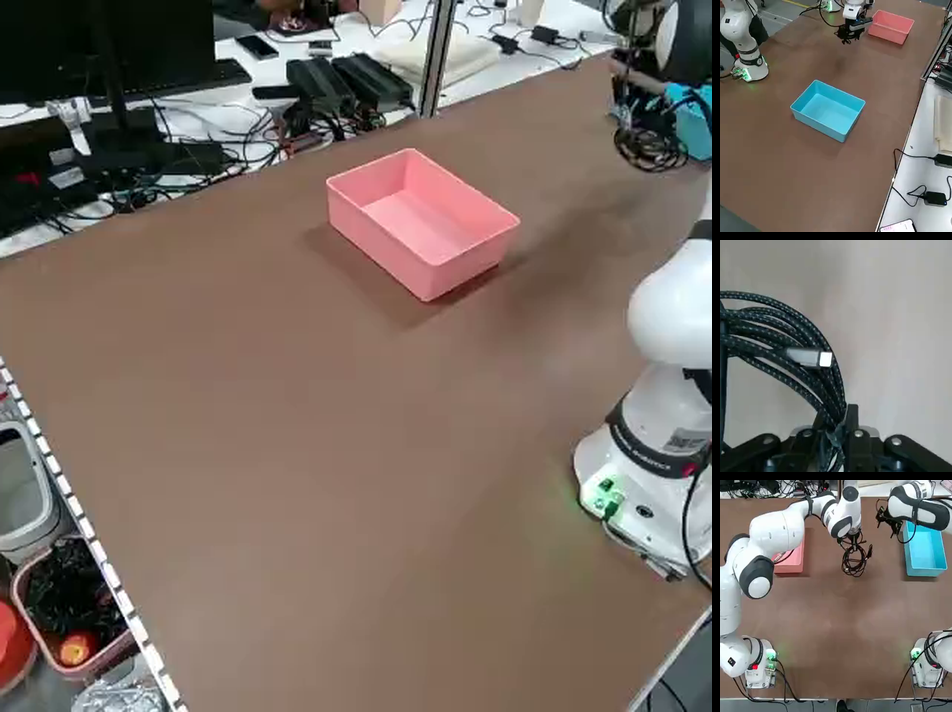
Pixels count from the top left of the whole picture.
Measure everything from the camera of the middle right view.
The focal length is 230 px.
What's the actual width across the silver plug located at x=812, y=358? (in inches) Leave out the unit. 0.4
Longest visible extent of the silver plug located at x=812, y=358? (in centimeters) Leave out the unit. 2.6
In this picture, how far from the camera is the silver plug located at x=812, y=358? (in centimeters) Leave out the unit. 13.3
